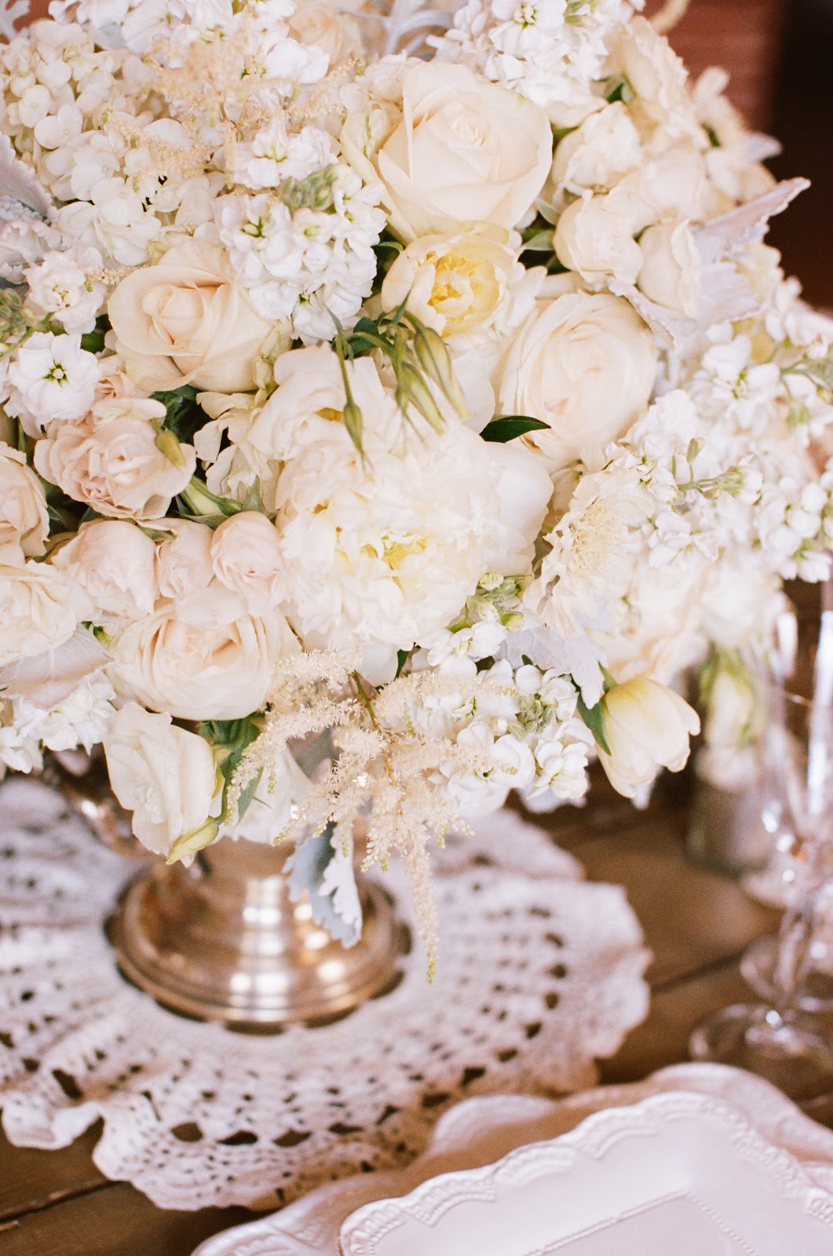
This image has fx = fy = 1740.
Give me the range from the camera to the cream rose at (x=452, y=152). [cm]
60 centimetres.
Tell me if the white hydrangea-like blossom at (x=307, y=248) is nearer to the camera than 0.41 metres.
no
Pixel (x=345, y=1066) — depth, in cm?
I'd say 76 centimetres.
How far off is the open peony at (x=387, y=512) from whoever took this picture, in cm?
58 centimetres.
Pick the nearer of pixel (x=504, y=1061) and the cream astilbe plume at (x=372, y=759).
That would be the cream astilbe plume at (x=372, y=759).
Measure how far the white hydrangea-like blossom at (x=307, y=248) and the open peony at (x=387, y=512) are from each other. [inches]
My estimate is 4 inches.
